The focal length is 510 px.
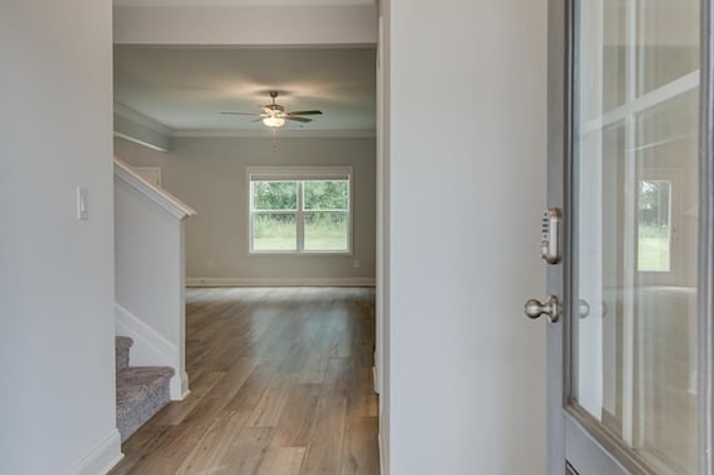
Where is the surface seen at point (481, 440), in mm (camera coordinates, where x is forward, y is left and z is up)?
(1763, -436, -709)

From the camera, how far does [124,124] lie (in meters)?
6.98

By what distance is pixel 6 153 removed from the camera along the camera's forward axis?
1.58 meters

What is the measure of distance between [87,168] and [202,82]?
3.81m

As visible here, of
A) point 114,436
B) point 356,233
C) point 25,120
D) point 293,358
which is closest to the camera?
point 25,120

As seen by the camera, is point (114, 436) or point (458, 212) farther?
point (114, 436)

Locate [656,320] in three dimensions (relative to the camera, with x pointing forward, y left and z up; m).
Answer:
(0.79, -0.47, -0.13)

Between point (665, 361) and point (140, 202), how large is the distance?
2940mm

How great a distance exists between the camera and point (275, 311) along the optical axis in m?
6.11

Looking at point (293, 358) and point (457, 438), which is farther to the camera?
point (293, 358)

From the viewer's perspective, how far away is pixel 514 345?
1.76m

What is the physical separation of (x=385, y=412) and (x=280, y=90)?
4610 millimetres

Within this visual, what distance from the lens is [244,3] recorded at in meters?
3.49

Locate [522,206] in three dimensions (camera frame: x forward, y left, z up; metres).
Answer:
(1.74, -0.57, 0.11)

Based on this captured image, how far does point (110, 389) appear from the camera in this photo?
7.40 ft

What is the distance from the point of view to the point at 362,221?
856 cm

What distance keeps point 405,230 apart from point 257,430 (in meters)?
1.50

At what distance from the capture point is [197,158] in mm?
8519

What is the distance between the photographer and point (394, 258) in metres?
1.75

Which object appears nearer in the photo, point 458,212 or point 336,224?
point 458,212

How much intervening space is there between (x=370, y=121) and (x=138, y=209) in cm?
510

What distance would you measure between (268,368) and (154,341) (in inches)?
36.1

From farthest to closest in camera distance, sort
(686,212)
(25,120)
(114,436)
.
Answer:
1. (114,436)
2. (25,120)
3. (686,212)
